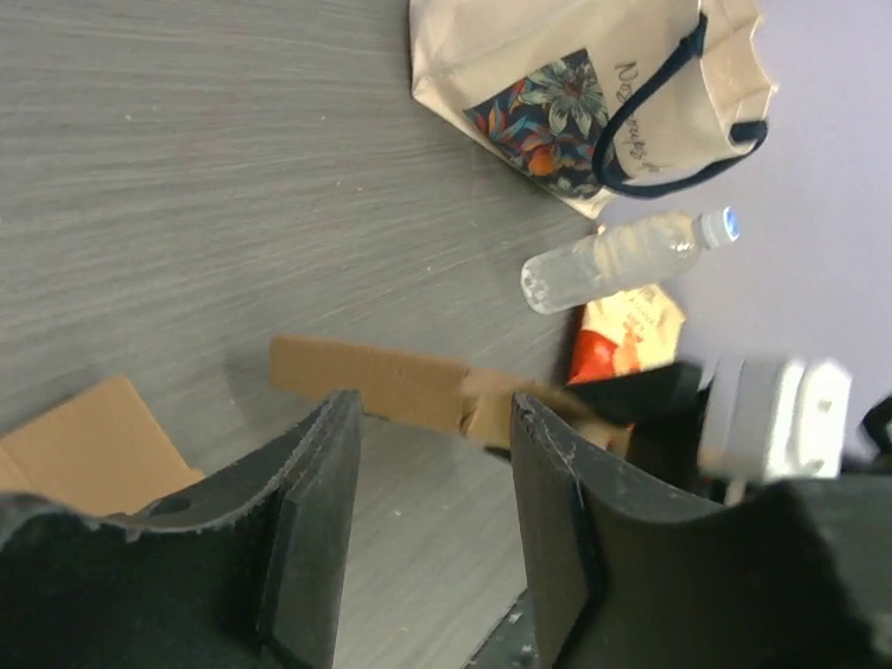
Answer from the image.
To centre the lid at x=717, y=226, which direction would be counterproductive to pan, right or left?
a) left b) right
a)
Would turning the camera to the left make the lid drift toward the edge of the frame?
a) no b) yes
b)
